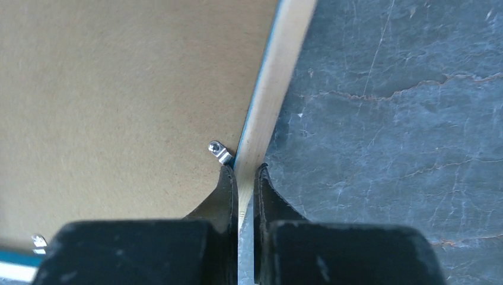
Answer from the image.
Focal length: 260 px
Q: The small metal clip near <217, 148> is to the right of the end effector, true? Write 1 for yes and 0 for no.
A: 0
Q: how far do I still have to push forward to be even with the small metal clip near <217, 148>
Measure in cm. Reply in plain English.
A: That'd be 1.4 cm.
